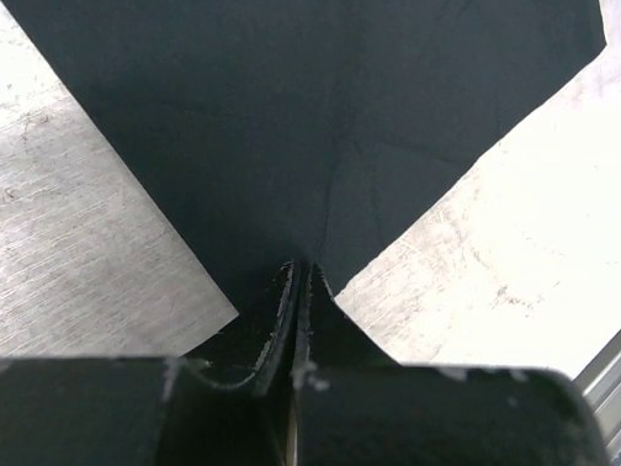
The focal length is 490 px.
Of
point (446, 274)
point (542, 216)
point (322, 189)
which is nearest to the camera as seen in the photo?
point (322, 189)

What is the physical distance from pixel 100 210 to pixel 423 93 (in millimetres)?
112

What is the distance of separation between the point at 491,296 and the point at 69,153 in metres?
0.164

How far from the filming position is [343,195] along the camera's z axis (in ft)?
0.522

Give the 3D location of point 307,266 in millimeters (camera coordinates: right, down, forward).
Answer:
(-1, 10, 144)

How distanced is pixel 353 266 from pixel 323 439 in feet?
0.441

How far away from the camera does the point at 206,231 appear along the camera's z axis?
0.139m

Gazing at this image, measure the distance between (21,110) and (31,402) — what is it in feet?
0.333

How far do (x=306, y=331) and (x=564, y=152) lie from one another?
0.567ft

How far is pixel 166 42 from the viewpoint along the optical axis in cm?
12.6

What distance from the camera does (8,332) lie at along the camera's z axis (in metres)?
0.119

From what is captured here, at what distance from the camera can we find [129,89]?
12.3 centimetres

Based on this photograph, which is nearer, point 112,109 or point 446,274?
point 112,109

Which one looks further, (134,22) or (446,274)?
(446,274)

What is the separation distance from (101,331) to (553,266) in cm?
18.9

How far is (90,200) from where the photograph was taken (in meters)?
0.123

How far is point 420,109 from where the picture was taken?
0.169 metres

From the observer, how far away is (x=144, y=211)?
130mm

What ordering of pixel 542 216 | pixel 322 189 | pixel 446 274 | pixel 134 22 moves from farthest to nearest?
pixel 542 216, pixel 446 274, pixel 322 189, pixel 134 22

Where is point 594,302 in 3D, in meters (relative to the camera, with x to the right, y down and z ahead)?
(0.143, 0.035, 0.240)

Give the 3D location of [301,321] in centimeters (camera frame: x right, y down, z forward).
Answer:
(-0.2, 1.8, 10.0)

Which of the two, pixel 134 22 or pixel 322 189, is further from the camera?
pixel 322 189

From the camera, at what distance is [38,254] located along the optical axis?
119 mm
